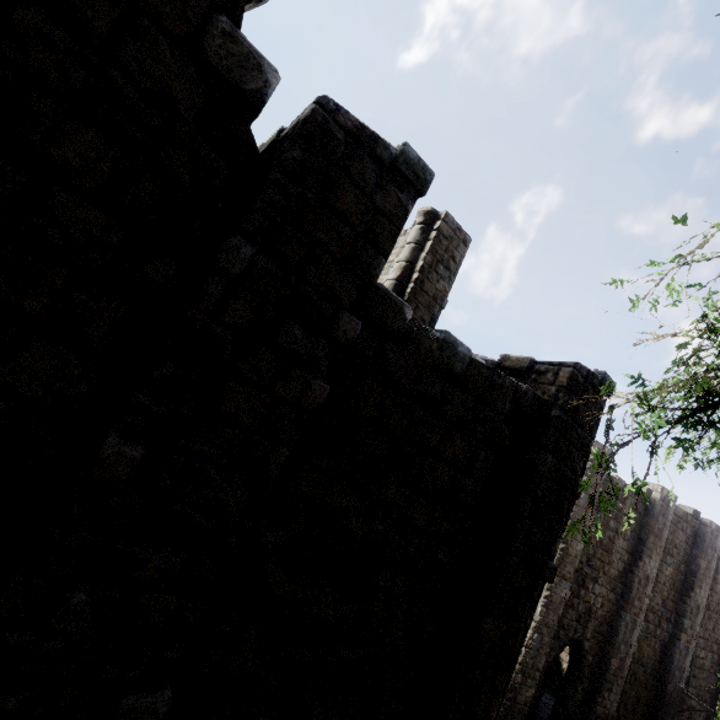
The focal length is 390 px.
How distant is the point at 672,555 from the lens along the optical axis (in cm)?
1939

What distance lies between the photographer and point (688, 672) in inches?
747

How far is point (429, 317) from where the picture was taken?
10609 millimetres

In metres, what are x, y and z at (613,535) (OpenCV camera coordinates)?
(11.94, 7.93, 18.01)

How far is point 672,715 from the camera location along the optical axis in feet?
52.2

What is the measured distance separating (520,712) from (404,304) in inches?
749

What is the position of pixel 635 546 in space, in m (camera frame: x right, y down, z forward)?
(13.29, 8.65, 18.46)

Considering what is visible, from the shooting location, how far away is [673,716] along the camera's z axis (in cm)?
1585

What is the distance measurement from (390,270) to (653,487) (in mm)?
17621

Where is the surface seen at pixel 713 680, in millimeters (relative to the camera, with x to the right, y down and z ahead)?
(18661, 16499, 20304)

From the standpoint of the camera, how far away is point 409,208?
3.90 metres

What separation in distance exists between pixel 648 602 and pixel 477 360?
20.8 m

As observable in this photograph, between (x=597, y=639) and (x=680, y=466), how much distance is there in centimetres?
1927

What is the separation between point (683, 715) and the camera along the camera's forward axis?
19402 millimetres

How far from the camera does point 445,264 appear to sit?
10791mm

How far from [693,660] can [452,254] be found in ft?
81.3

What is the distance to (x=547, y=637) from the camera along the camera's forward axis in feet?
52.5

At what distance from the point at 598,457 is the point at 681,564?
2415cm
